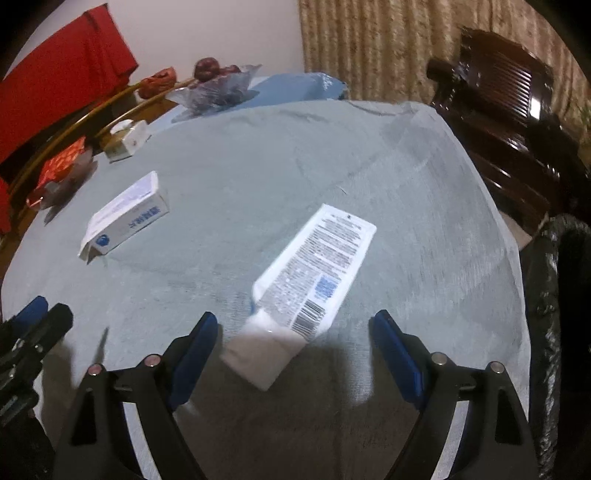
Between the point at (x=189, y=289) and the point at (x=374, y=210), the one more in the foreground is the point at (x=189, y=289).
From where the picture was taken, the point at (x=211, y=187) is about 224 millimetres away.
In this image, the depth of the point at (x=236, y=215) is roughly 189 millimetres.
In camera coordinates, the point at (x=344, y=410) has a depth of 92 millimetres.
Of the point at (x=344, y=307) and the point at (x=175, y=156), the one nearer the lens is the point at (x=344, y=307).
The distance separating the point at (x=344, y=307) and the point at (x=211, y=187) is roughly 183 millimetres.
